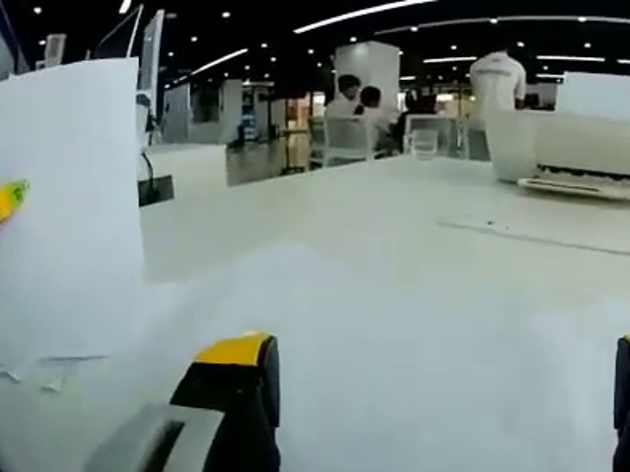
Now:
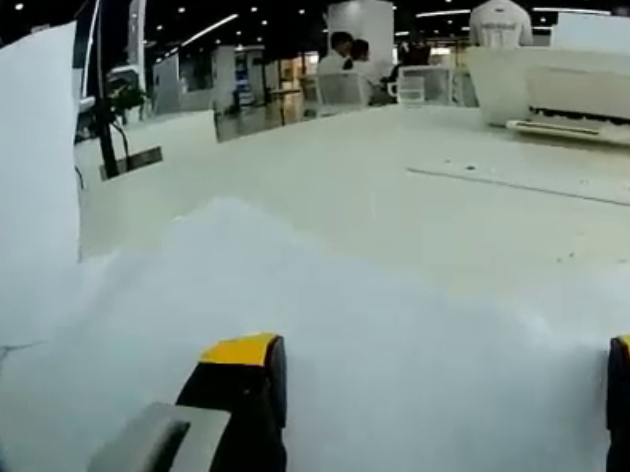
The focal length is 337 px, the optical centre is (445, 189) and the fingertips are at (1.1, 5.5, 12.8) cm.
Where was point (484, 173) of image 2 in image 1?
[497, 226]
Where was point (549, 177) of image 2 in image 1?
[555, 230]
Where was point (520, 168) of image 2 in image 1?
[529, 222]
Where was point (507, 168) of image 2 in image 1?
[518, 222]
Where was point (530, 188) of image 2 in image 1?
[538, 240]
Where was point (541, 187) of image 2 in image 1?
[548, 239]
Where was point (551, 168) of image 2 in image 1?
[556, 221]
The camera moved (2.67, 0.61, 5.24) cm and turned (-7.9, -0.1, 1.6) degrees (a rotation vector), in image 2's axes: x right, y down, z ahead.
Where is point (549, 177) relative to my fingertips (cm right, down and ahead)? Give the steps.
Match in image 1: (555, 230)
Lens distortion: small
Without the rotation = (555, 230) rotated by (7.9, 0.1, -1.6) degrees = (555, 180)
Shift in x = 555 − 549 = 6 px, too small to triangulate
Depth ≈ 32.8 cm
Right of the camera ≈ 10.4 cm
Down from the camera ≈ -1.2 cm
From the fingertips = (right, down, depth) − fingertips = (10.4, -1.2, 32.8) − (1.1, 5.5, 12.8) = (9.3, -6.7, 20.0) cm
Between the fingers? no
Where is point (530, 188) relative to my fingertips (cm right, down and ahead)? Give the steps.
Match in image 1: (538, 240)
Lens distortion: too large to triangulate
Depth ≈ 29.9 cm
Right of the camera ≈ 7.7 cm
Down from the camera ≈ 0.0 cm
From the fingertips = (right, down, depth) − fingertips = (7.7, 0.0, 29.9) − (1.1, 5.5, 12.8) = (6.6, -5.5, 17.1) cm
Between the fingers? no
